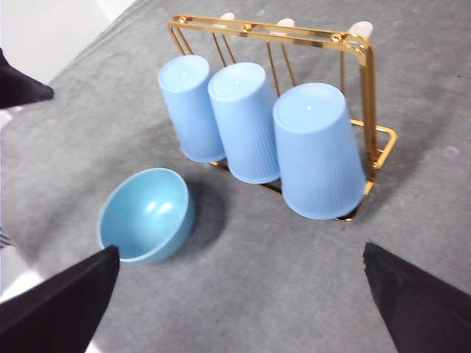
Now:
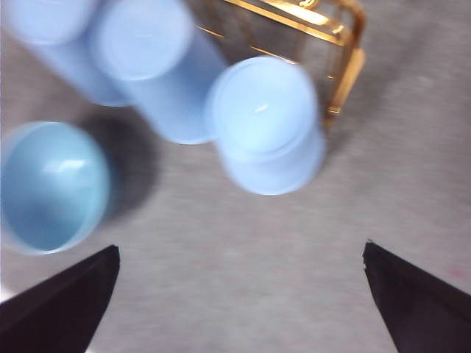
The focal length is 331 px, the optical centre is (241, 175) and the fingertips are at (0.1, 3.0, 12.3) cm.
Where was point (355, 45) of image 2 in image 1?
[372, 70]
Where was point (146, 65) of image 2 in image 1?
[234, 93]
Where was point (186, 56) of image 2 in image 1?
[259, 91]
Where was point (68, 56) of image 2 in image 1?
[186, 103]
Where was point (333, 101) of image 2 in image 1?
[373, 155]
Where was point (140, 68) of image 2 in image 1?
[229, 94]
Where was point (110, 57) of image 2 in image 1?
[213, 90]
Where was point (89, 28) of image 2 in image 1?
[204, 84]
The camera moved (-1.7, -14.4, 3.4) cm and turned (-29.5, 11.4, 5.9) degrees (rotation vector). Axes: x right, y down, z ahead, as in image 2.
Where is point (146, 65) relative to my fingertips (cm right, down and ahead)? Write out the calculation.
Match in image 1: (234, 93)
Lens distortion: small
Corrected for the turn = (234, 93) rotated by (29.5, -11.4, -5.9) degrees = (128, -140)
Shift in y = -140 - 65 = -205 px
Pixels from centre = -140 - 175 = -315 px
Depth = (focal length * move down - pixels from centre * move ahead) / shift = (331 * (-14.4) - (-315) * 3.4) / (-205) = (-4766.4 - (-1071)) / (-205) = -3695.4 / (-205) = 18.0 cm
Right of the camera = (x - centre x) * depth / focal length = (146 - 241) * 18.0 / 331 = -5.2 cm
Down from the camera = (y - centre y) * depth / focal length = (65 - 175) * 18.0 / 331 = -6.0 cm
From the fingertips = (right, down, depth) - fingertips = (-5.2, -6.0, 18.0) - (0.1, 3.0, 12.3) = (-5.3, -9.0, 5.7) cm
If I closed now, would that point be between the fingertips? no
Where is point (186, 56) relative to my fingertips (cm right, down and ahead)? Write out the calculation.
Match in image 1: (259, 91)
Lens distortion: small
Corrected for the turn = (259, 91) rotated by (29.5, -11.4, -5.9) degrees = (163, -143)
Shift in y = -143 - 56 = -199 px
Pixels from centre = -143 - 175 = -318 px
Depth = (focal length * move down - pixels from centre * move ahead) / shift = (331 * (-14.4) - (-318) * 3.4) / (-199) = (-4766.4 - (-1081.2)) / (-199) = -3685.2 / (-199) = 18.5 cm
Right of the camera = (x - centre x) * depth / focal length = (186 - 241) * 18.5 / 331 = -3.1 cm
Down from the camera = (y - centre y) * depth / focal length = (56 - 175) * 18.5 / 331 = -6.7 cm
From the fingertips = (right, down, depth) - fingertips = (-3.1, -6.7, 18.5) - (0.1, 3.0, 12.3) = (-3.2, -9.7, 6.2) cm
If I closed now, would that point be between the fingertips? no
